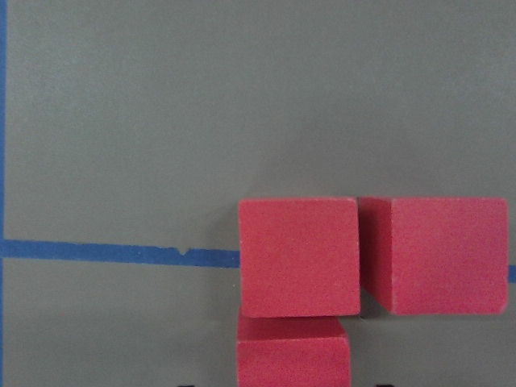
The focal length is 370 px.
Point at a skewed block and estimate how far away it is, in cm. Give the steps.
Position in the image: (294, 351)
Endpoints: (236, 350), (349, 350)
Span in pixels = 349 − 236 = 113 px
Actual span ≈ 4.4 cm
Distance from the camera = focal length × actual span / span in pixels = 370 × 4.4 / 113 = 14.4 cm
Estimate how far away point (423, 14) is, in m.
0.204
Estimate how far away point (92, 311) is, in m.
0.207
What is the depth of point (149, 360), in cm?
20.9
